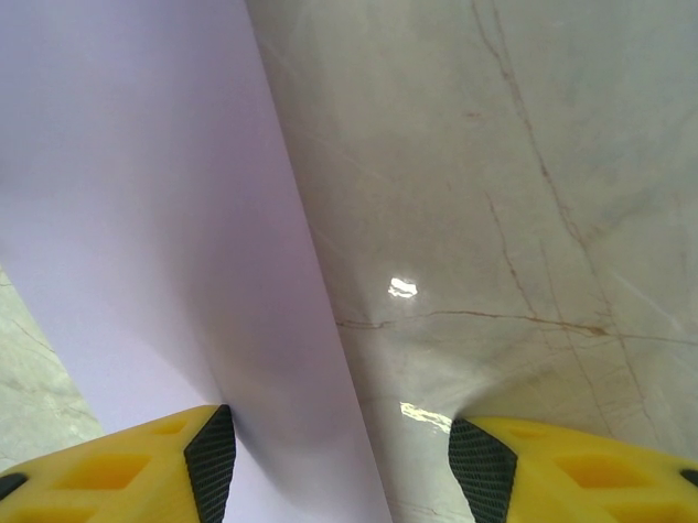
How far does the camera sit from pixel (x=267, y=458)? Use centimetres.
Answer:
11.3 cm
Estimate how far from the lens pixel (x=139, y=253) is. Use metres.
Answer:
0.092 m
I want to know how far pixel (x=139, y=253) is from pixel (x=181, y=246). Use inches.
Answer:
0.5 in
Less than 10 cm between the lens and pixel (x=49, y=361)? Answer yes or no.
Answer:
no
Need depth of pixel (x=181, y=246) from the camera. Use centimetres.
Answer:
8.8 cm
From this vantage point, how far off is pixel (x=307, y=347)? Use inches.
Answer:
3.5 in
